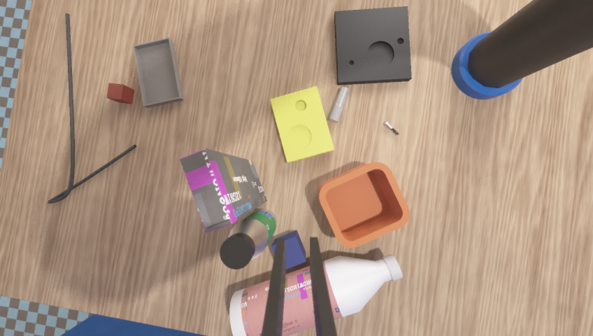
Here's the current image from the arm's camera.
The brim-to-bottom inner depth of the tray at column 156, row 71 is 0.8 centimeters.
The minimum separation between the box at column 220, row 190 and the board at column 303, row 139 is 4.8 centimeters.
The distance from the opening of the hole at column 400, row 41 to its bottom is 0.4 centimeters.
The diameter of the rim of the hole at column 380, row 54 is 3.8 centimeters.
